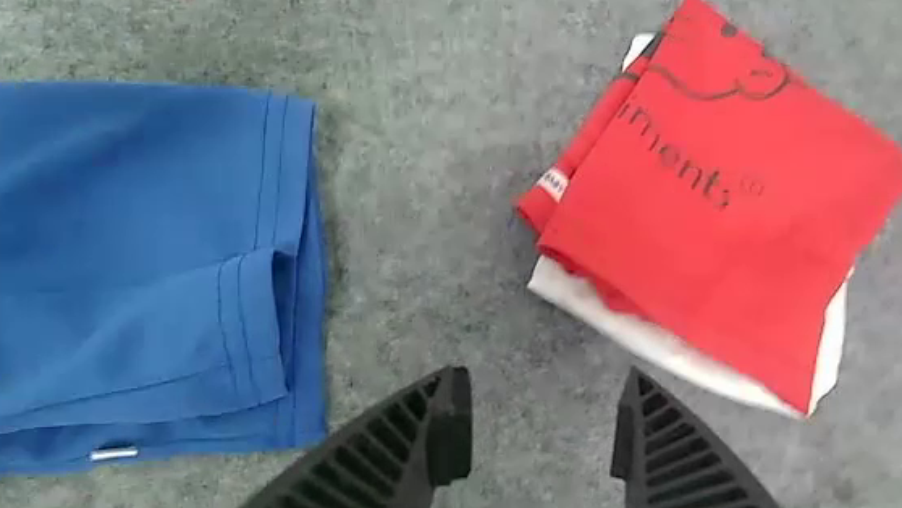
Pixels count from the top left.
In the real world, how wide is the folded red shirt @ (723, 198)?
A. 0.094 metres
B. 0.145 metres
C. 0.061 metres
B
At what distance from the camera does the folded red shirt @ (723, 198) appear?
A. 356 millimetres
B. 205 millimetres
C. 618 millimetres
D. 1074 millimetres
A
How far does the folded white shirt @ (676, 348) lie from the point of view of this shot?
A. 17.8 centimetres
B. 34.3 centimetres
B
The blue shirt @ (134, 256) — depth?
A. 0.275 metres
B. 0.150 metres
A
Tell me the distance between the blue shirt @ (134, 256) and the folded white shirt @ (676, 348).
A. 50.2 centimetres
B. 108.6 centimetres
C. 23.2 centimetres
C
